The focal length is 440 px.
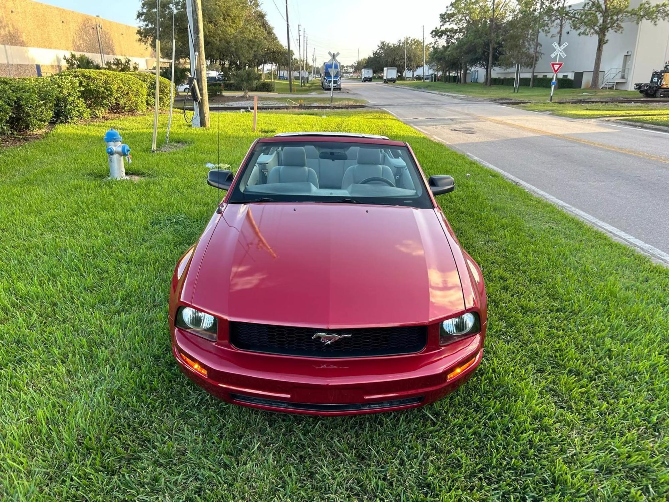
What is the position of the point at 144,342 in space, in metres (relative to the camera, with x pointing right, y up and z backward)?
(-1.28, -0.61, -2.92)

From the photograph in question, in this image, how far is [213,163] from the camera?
27.1 ft

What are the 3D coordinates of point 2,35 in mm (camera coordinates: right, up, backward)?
(-26810, 17365, -35094)

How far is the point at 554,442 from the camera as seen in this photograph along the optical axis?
2.22 metres

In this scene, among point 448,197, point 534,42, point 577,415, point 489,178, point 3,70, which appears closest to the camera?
point 577,415

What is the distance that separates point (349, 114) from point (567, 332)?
17401mm

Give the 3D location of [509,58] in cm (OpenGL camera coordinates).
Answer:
(1710, 1880, -4241)

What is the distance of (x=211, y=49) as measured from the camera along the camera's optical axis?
3634 cm

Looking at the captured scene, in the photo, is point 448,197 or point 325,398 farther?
point 448,197

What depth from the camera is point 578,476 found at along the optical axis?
202 centimetres

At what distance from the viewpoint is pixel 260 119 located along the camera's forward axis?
50.2ft

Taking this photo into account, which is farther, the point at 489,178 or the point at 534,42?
the point at 534,42

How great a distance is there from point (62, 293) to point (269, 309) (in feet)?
7.77

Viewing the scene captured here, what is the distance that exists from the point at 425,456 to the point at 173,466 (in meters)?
1.23

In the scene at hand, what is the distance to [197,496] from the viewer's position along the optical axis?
1.91m

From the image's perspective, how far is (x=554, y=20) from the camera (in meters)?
37.0

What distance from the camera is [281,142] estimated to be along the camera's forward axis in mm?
3795

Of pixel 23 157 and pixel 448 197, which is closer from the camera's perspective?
pixel 448 197

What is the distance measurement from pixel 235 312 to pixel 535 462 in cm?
163

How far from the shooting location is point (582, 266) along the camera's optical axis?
423 centimetres

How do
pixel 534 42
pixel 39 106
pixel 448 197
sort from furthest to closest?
pixel 534 42 → pixel 39 106 → pixel 448 197

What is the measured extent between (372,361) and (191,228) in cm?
350

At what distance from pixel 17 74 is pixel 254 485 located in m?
46.5
